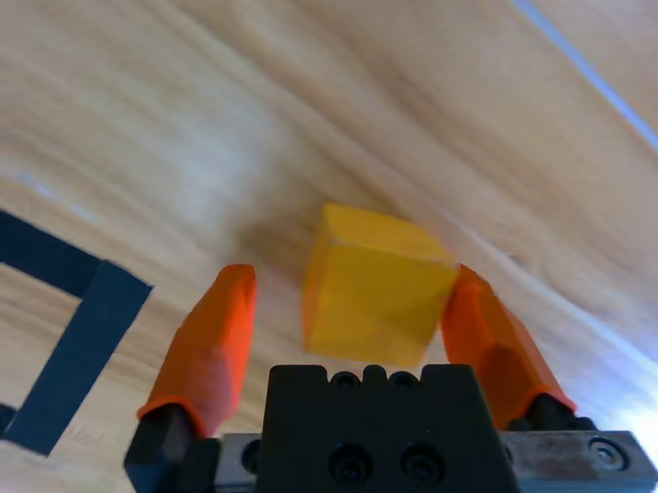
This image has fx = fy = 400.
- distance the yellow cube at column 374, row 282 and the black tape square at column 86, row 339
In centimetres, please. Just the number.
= 12.0
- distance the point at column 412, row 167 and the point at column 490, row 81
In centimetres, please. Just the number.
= 3.9
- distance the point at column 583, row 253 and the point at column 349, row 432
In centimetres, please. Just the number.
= 14.6
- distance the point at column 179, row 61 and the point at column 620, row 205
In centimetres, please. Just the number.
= 17.3
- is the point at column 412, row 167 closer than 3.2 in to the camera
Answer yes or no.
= No
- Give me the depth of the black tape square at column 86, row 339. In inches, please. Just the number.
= 6.3
